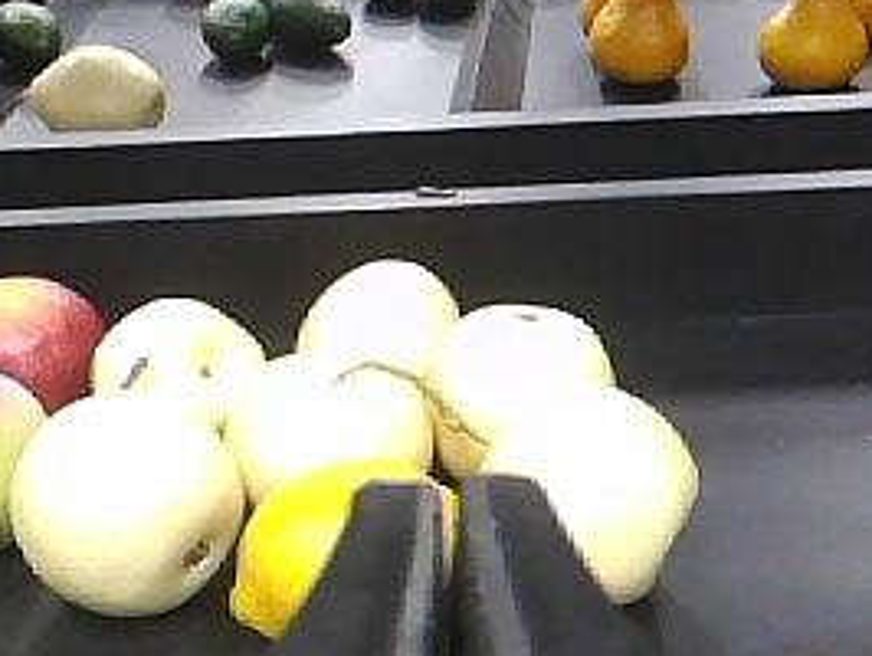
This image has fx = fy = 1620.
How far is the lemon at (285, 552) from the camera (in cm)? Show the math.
Real span ≈ 7.2 cm
Edge pixels: (232, 608), (376, 460)
Span in the image = √((376 − 232)² + (608 − 460)²) = 206 px
Depth = focal length × real span / span in the image = 1620 × 7.2 / 206 = 56.6 cm
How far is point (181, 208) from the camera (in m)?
0.832
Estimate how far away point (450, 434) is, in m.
0.648
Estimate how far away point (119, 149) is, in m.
0.917
